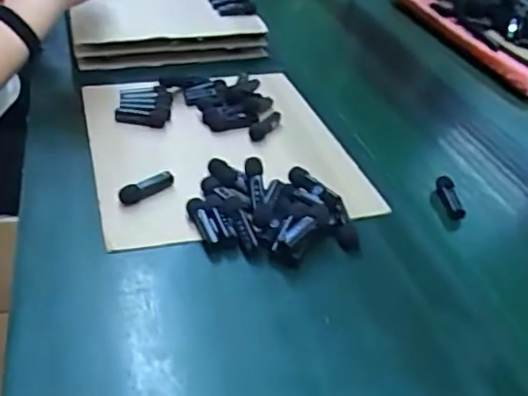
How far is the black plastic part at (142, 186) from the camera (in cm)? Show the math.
Edges: (118, 198), (173, 178)
Actual size ≈ 6.2 cm
Apparent size = √((173 - 118)² + (198 - 178)²) = 59 px
Focal length ≈ 580 px
Depth = focal length · actual size / apparent size = 580 · 6.2 / 59 = 60.9 cm
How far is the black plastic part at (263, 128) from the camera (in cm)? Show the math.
Edges: (249, 136), (281, 118)
Actual size ≈ 4.6 cm
Apparent size = √((281 - 249)² + (136 - 118)²) = 37 px
Depth = focal length · actual size / apparent size = 580 · 4.6 / 37 = 72.1 cm
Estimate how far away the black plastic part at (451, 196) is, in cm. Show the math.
Edges: (440, 176), (458, 220)
Actual size ≈ 5.4 cm
Apparent size = √((458 - 440)² + (220 - 176)²) = 48 px
Depth = focal length · actual size / apparent size = 580 · 5.4 / 48 = 65.2 cm
